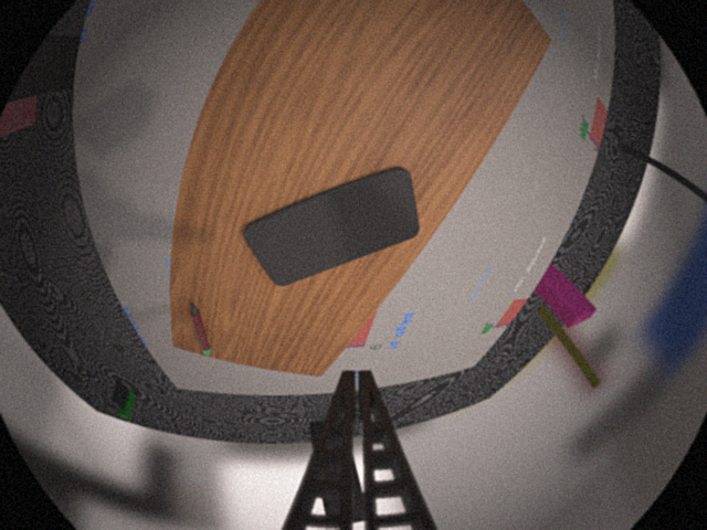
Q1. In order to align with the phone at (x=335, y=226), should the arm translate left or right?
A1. It's left for the phone at (x=335, y=226).

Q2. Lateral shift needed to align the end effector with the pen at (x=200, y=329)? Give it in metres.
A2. That's 0.175 metres to the left.

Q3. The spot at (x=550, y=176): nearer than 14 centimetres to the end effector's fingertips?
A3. No.

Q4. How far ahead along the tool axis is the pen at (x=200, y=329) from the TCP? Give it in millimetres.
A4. 119 millimetres in the pointing direction.

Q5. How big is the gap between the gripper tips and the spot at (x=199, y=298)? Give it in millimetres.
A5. Distance is 208 millimetres.

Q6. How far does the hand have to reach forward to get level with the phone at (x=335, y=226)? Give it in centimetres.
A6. Approx. 12.7 centimetres.

